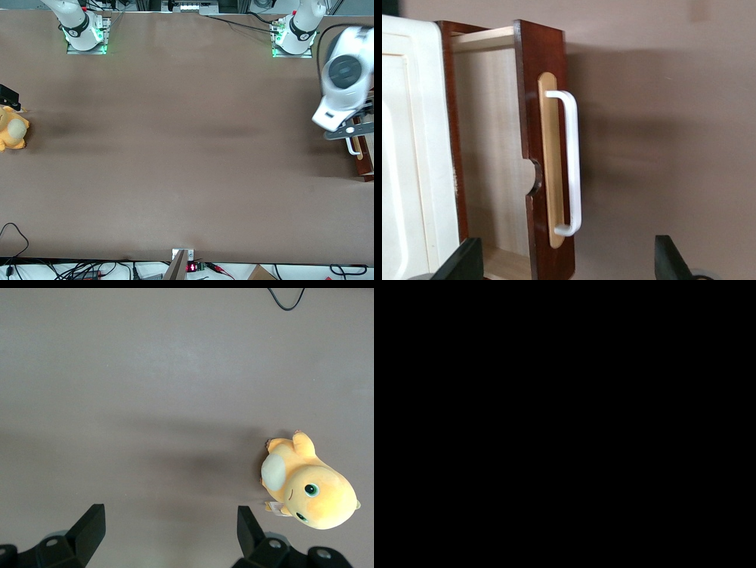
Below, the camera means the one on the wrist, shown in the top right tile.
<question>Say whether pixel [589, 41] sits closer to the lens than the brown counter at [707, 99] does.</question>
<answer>no</answer>
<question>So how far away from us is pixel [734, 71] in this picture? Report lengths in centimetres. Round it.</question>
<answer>35 cm</answer>
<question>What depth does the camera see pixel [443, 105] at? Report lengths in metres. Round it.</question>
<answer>0.35 m</answer>
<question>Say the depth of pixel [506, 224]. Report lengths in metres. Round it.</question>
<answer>0.46 m</answer>
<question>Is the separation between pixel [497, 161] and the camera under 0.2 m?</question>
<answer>no</answer>
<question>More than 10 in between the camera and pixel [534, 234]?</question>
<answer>yes</answer>
